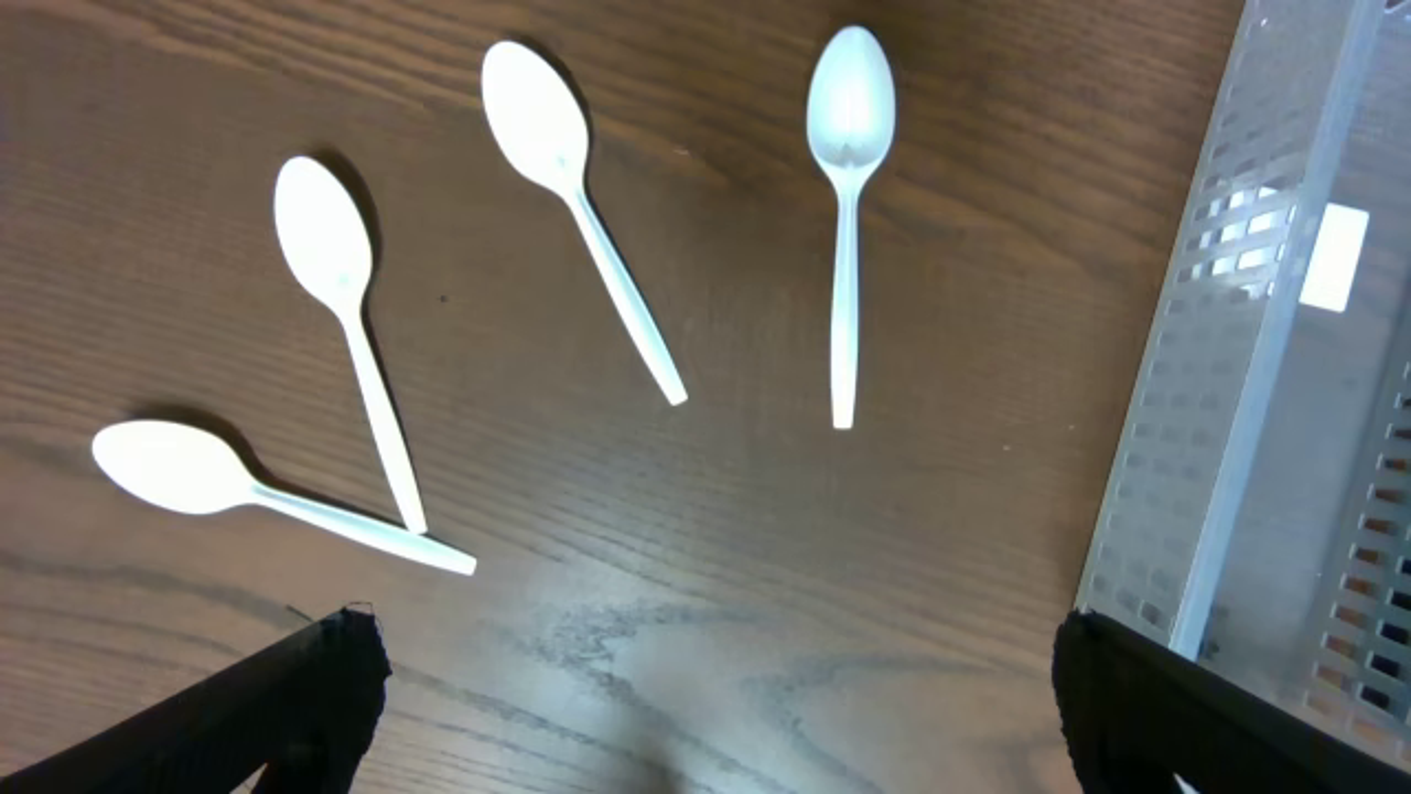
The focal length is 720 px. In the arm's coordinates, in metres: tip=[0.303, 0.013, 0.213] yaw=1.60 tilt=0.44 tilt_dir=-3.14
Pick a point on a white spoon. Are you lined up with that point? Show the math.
White spoon: pixel (849, 91)
Spot straight below the gripper: (704, 467)
Gap right in the image ~ 0.060 m
Gap up in the image ~ 0.160 m
Image right, in the arm's axes = (cos(yaw), sin(yaw)) = (cos(1.60), sin(1.60)) = (-0.029, 1.000)
Image up, in the arm's axes = (-sin(yaw), cos(yaw)) = (-1.000, -0.029)
Move = gap right * image right + gap up * image up = 0.060 * (-0.029, 1.000) + 0.160 * (-1.000, -0.029) = (-0.162, 0.055) m
Target = tip + move = (0.303, 0.013) + (-0.162, 0.055) = (0.141, 0.068) m
Length of the move = sqrt((-0.162)**2 + 0.055**2) = 0.171 m
Lined up (within 0.02 m)? 0.171 >= 0.02, so no
